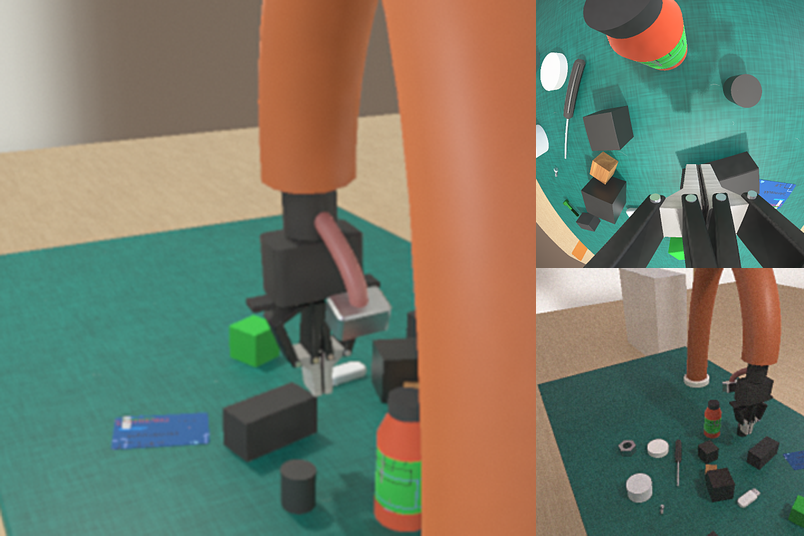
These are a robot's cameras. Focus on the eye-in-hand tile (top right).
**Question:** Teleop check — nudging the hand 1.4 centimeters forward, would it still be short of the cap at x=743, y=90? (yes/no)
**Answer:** Yes.

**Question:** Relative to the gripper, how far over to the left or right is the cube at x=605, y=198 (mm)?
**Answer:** Left: 101 millimeters.

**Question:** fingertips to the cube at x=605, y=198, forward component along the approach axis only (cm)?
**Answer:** 3.3 centimeters.

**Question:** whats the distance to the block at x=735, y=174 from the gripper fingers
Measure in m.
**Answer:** 0.052 meters.

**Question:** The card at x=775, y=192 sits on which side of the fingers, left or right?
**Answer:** Right.

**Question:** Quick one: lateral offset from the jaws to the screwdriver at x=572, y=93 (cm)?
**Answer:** Left: 14.1 centimeters.

